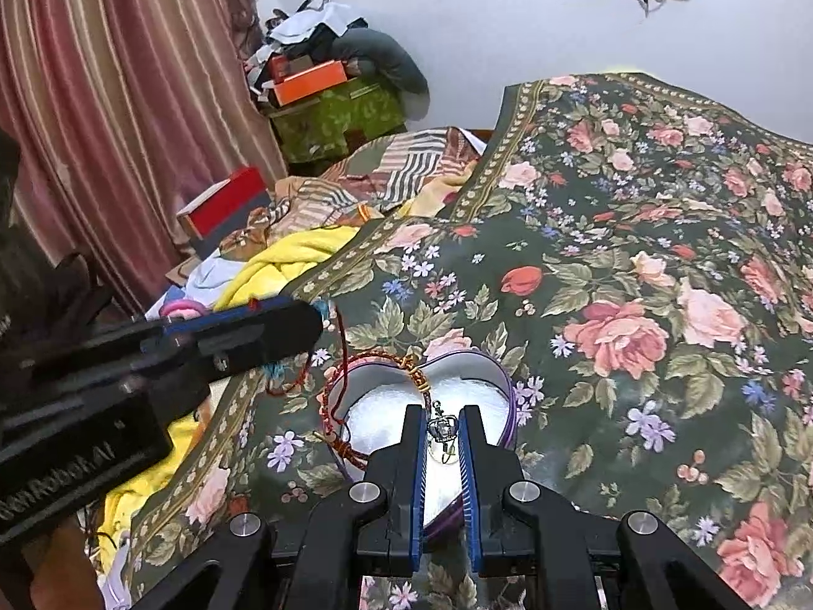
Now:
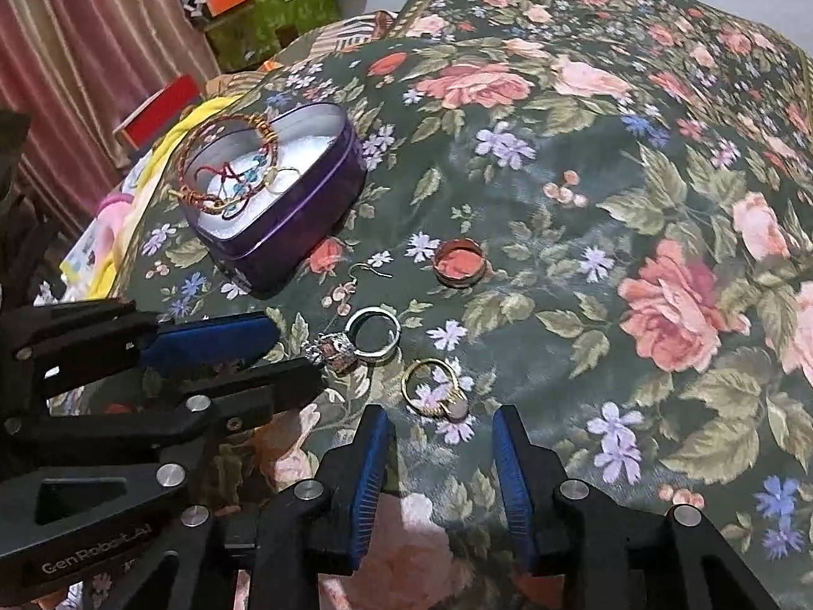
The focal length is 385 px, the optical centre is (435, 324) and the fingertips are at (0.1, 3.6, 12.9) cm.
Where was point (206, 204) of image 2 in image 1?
[358, 459]
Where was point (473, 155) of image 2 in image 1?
[623, 435]
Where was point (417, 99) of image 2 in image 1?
[567, 353]
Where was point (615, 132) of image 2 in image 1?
[736, 405]
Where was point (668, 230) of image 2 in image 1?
[761, 494]
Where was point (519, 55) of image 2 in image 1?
[649, 284]
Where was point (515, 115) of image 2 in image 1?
[660, 392]
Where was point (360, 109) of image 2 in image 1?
[501, 342]
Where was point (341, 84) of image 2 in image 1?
[469, 290]
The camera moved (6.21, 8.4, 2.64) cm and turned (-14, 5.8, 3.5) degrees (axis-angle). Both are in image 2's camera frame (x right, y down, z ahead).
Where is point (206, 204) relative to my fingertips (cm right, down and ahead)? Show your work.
In image 1: (358, 459)
Lens distortion: too large to triangulate
Estimated depth: about 15.7 cm
Right of the camera: about -11.2 cm
Down from the camera: about -5.9 cm
From the fingertips = (right, down, depth) - fingertips = (-11.2, -5.9, 15.7) - (0.1, 3.6, 12.9) = (-11.3, -9.5, 2.8) cm
Would closing now pinch that exact spot? no
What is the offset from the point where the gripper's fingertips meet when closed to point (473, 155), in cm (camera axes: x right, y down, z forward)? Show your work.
In image 1: (623, 435)
Lens distortion: too large to triangulate
Estimated depth: about 16.4 cm
Right of the camera: about 1.7 cm
Down from the camera: about -7.7 cm
From the fingertips = (right, down, depth) - fingertips = (1.7, -7.7, 16.4) - (0.1, 3.6, 12.9) = (1.6, -11.3, 3.5) cm
Would closing now pinch that exact spot? no
